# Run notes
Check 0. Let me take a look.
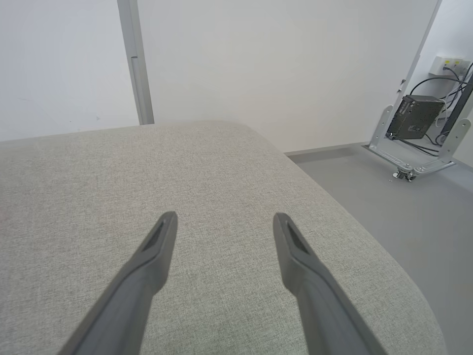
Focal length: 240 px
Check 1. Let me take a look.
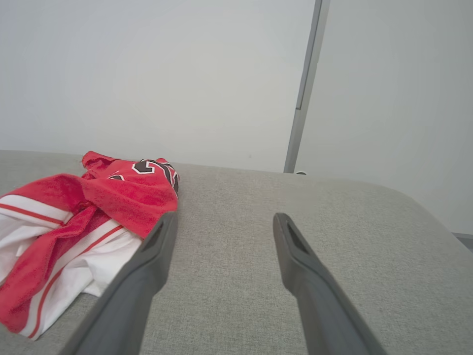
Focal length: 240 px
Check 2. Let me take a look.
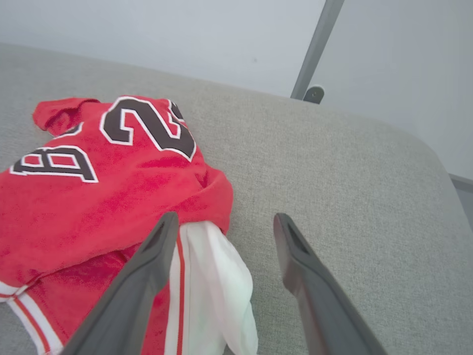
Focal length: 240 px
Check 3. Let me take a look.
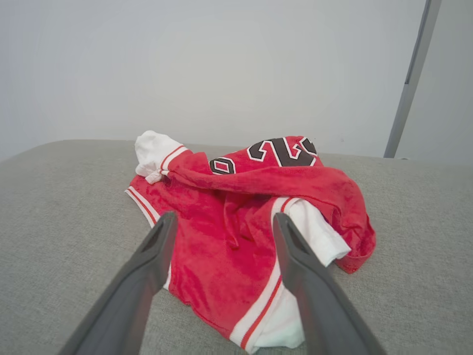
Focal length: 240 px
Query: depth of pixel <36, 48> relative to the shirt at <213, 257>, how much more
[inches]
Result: roughly 20.4 inches
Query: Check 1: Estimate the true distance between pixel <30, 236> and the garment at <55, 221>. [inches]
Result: roughly 0.8 inches
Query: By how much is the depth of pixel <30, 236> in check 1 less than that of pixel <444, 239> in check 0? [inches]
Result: 21.0 inches
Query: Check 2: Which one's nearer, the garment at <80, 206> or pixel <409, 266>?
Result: the garment at <80, 206>
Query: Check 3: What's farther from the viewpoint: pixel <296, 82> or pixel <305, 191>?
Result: pixel <296, 82>
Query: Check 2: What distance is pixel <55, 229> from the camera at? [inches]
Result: roughly 6.4 inches
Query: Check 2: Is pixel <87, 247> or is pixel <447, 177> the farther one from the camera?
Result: pixel <447, 177>
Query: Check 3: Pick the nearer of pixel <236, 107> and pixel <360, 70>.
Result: pixel <360, 70>
